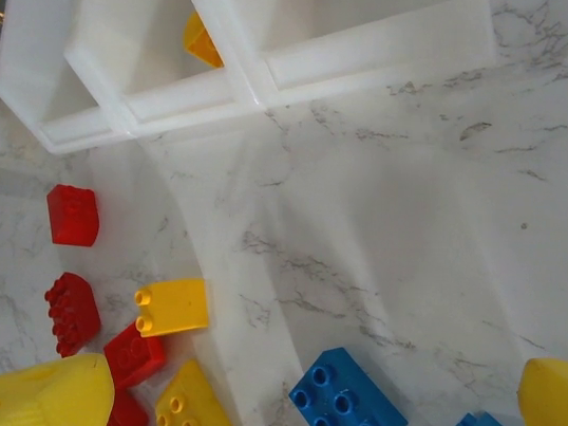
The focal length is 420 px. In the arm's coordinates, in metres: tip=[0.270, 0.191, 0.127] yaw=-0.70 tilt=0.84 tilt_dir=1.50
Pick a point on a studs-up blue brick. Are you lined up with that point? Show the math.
Studs-up blue brick: at (354, 420)
Where the gripper would land if lowered straight down: (457, 344)
Error right in the image ≈ -0.043 m
Error up in the image ≈ -0.033 m
Image right, in the arm's axes = (cos(yaw), sin(yaw)) = (cos(-0.70), sin(-0.70)) = (0.765, -0.644)
Image up, in the arm's axes = (-sin(yaw), cos(yaw)) = (0.644, 0.765)
Move = error right × image right + error up × image up = -0.043 × (0.765, -0.644) + (-0.033) × (0.644, 0.765) = (-0.054, 0.002) m
New position = tip + move = (0.270, 0.191) + (-0.054, 0.002) = (0.216, 0.193) m
Distance to move = √((-0.054)² + 0.002²) = 0.054 m
Lined up (within 0.02 m)? 0.054 ≥ 0.02, so no
